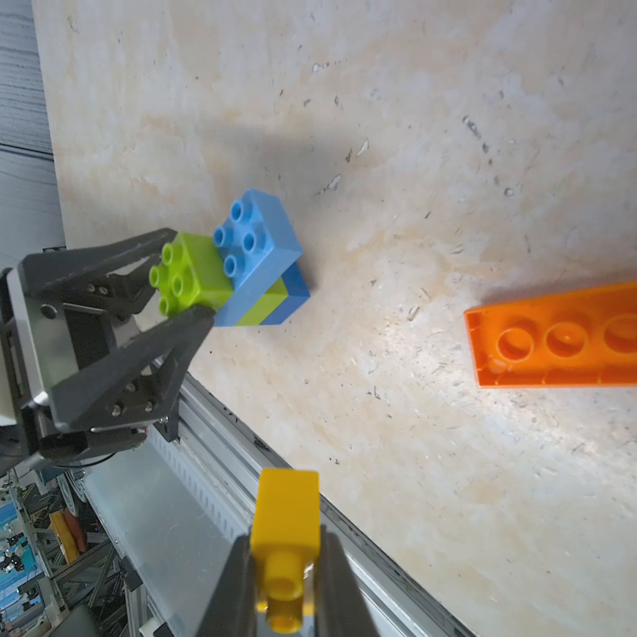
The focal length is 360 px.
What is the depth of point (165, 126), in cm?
28.9
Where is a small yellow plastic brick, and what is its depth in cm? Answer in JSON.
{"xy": [287, 514], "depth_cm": 8.2}
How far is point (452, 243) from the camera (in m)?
0.157
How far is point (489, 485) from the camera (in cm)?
17.2
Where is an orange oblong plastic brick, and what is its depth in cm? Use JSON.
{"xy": [612, 335], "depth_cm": 12.0}
